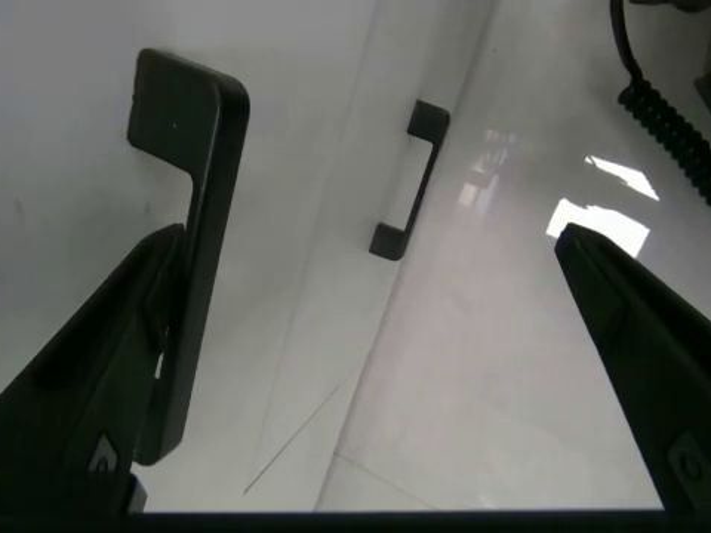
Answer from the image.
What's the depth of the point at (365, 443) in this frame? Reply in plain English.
The z-distance from the camera to the point at (365, 443) is 60.1 cm.
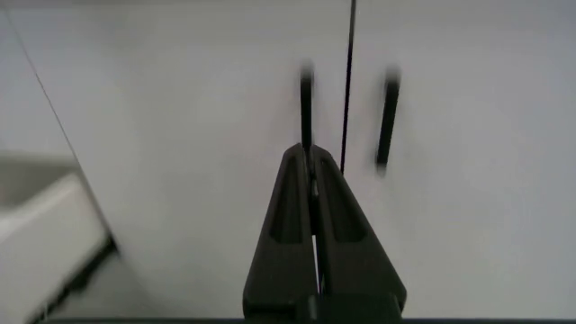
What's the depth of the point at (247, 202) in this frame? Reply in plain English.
The z-distance from the camera to the point at (247, 202) is 38.9 cm.
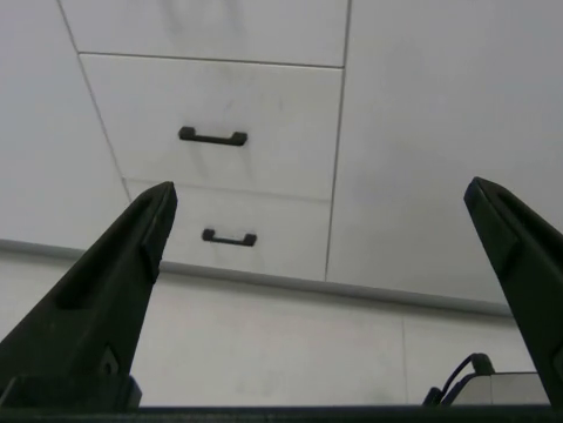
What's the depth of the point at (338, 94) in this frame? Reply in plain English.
The z-distance from the camera to the point at (338, 94) is 51.0 cm.
